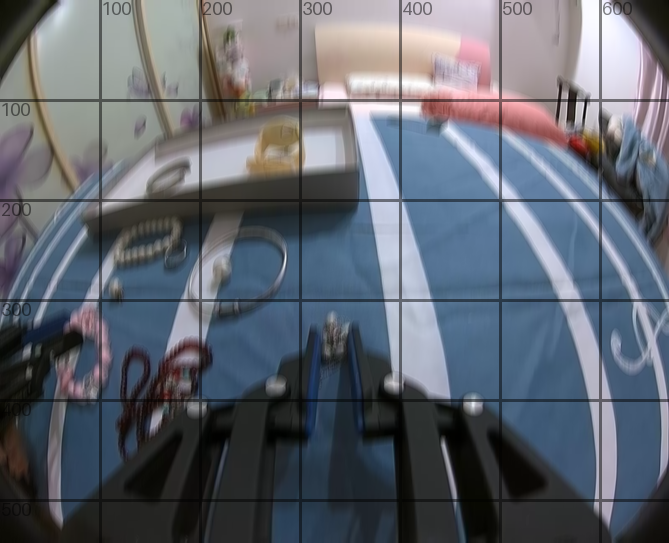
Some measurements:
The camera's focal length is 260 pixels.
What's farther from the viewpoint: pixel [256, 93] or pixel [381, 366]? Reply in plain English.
I think pixel [256, 93].
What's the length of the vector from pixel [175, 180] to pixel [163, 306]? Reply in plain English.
Just about 17.6 cm.
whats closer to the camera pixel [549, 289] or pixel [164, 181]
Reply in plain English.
It looks like pixel [549, 289] is nearer.
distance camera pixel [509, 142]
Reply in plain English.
Its depth is about 30.5 cm.
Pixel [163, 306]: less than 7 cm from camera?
no
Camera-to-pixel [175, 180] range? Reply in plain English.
Roughly 24.6 cm.
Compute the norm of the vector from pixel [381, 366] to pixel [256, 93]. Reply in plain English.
Around 235.1 cm, point to point.
